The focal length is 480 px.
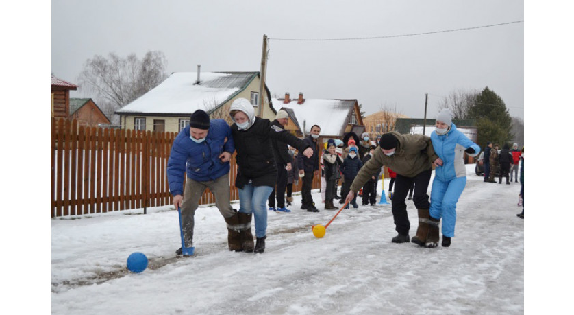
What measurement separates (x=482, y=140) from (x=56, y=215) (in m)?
15.4

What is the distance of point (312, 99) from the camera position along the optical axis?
54036 mm

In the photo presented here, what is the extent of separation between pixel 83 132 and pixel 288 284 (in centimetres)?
519

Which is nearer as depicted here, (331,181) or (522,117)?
(522,117)

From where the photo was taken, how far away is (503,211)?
10.2 meters

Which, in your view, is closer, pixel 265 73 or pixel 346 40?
pixel 346 40

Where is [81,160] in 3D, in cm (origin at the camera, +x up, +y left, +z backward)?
(-6, 339, -782)

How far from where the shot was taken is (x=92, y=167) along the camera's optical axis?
26.5 ft

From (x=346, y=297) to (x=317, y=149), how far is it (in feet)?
22.7

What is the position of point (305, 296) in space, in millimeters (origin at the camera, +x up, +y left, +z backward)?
(-1134, -154, -3894)

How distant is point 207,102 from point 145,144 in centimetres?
2501

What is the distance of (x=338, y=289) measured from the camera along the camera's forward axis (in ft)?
13.4

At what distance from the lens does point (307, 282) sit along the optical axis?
430 centimetres

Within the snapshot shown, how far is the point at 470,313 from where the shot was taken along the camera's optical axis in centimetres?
359

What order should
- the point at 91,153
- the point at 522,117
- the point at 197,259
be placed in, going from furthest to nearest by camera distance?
the point at 91,153 > the point at 197,259 > the point at 522,117

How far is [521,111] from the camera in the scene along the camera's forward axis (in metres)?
4.14

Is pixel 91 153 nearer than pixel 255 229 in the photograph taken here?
No

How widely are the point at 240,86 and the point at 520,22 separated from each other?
31.7 m

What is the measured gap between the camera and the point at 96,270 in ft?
15.4

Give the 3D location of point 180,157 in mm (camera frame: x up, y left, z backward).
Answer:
(0, 1175, -5242)

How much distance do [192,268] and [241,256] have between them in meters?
0.72

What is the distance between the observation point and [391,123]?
41815 millimetres

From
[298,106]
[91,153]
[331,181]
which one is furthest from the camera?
[298,106]
